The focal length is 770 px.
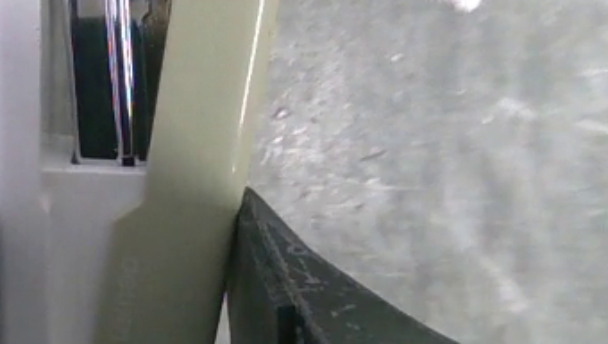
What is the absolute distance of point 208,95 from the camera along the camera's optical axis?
4.64 inches

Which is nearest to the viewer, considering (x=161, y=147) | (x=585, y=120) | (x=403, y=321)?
(x=403, y=321)

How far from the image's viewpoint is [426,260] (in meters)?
0.21

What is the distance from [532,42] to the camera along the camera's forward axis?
0.686ft

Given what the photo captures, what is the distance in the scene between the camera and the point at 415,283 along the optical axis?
21.4cm

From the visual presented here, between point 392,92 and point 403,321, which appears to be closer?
point 403,321

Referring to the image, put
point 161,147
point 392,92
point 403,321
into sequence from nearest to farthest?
1. point 403,321
2. point 161,147
3. point 392,92

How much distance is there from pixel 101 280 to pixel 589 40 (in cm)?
14.9

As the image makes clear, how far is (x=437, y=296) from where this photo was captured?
217mm

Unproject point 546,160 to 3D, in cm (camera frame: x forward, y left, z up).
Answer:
(21.9, -6.2, 0.4)

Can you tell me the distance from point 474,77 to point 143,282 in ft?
0.37

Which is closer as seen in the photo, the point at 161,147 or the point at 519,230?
the point at 161,147

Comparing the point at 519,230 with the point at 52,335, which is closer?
the point at 52,335

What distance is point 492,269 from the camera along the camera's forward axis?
22.1 cm

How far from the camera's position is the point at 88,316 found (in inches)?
4.90

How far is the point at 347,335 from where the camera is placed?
82mm

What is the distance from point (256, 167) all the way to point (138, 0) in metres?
0.08

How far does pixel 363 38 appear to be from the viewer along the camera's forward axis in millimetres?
192

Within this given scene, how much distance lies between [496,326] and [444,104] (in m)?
0.06

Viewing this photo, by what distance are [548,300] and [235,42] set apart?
146mm

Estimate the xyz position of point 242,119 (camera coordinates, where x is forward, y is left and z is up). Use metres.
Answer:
(0.120, 0.010, 0.008)

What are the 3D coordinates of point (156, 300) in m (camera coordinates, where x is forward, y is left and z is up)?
(0.125, 0.024, -0.021)

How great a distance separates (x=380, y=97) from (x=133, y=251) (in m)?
0.09
